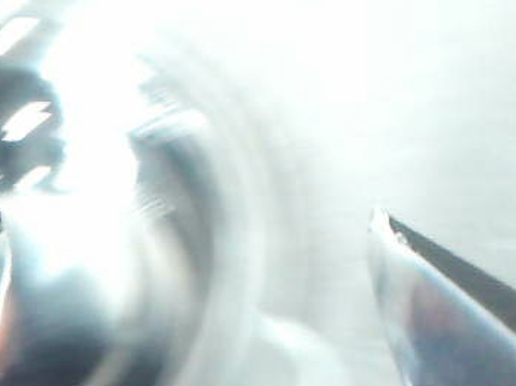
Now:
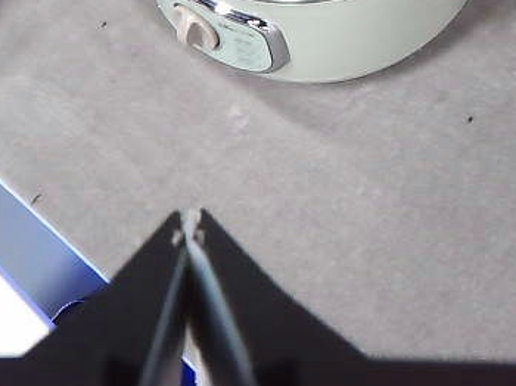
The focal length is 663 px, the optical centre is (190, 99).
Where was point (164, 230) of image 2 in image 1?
on the gripper
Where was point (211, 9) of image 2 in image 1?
out of view
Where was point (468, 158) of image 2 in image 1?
out of view
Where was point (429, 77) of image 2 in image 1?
out of view
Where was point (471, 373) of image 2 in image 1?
on the gripper
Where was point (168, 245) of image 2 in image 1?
on the gripper
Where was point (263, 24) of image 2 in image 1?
out of view
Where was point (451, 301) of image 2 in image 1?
out of view
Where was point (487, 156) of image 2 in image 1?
out of view
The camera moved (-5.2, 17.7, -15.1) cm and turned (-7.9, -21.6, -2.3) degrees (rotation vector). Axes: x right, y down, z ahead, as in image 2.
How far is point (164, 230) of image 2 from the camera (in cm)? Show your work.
Same point in image 1: it moves with the camera, so can't triangulate
Depth ≈ 11.8 cm
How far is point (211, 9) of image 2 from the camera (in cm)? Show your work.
Same point in image 1: out of view, so can't triangulate
Depth ≈ 42.3 cm
